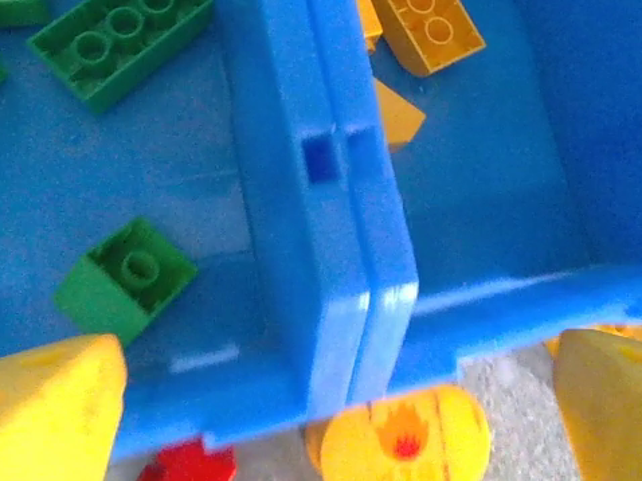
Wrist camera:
[request] In the frame, is the yellow brick located at (427,28) left or right of the gripper jaws?
[reply] right
[request] Does the small green brick located at (124,284) have to move left or right to be centred horizontally in the picture?
[reply] right
[request] gripper needs to back off from the yellow brick located at (427,28) — up or down in the frame?
[reply] down
[request] For a robot that picked up the blue tray located at (574,173), which way would it carry it to reach the yellow brick located at (427,28), left or right in the frame?
[reply] left
[request] In image coordinates, must the blue tray located at (574,173) move up or down to reach the yellow brick located at (427,28)?
[reply] up
[request] Moving 10 centimeters along the pointing direction, do the gripper's fingertips undershoot the yellow brick located at (427,28)?
[reply] yes
[request] After a forward step of 20 centimeters, would the gripper's fingertips sit short of the small green brick located at (124,284)?
[reply] no
